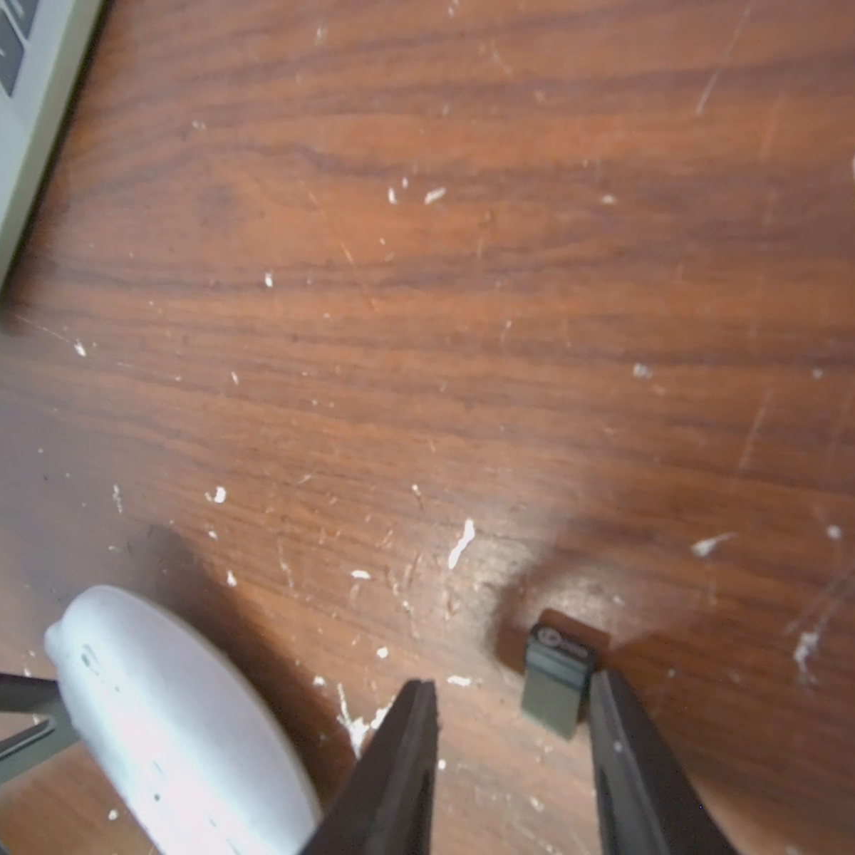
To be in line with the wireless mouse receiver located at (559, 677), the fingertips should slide 0.5 inches to the right.
